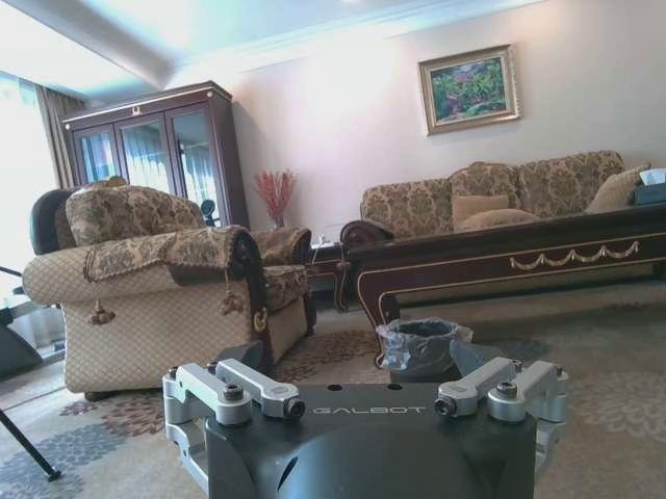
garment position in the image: Garment not visible
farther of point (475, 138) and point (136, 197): Point (475, 138)
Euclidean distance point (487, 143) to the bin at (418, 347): 9.8 feet
